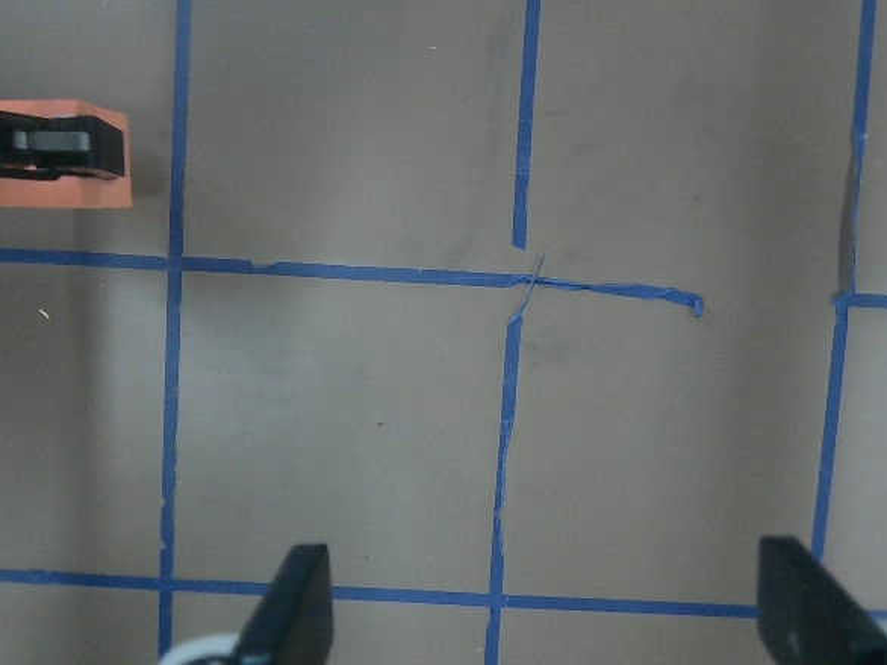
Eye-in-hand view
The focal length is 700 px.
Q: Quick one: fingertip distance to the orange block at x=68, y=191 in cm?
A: 34.9
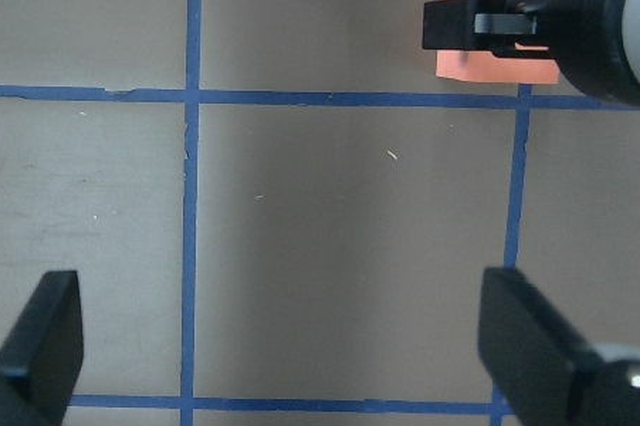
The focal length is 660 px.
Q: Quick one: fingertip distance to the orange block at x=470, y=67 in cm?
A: 29.7
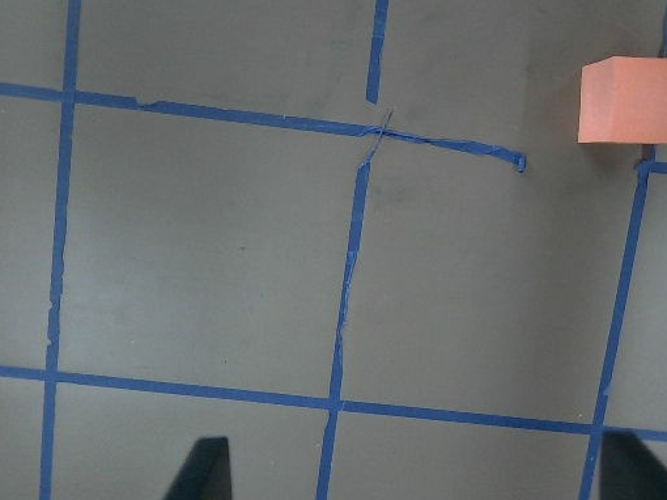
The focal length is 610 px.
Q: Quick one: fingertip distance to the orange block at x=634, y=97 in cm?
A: 37.3
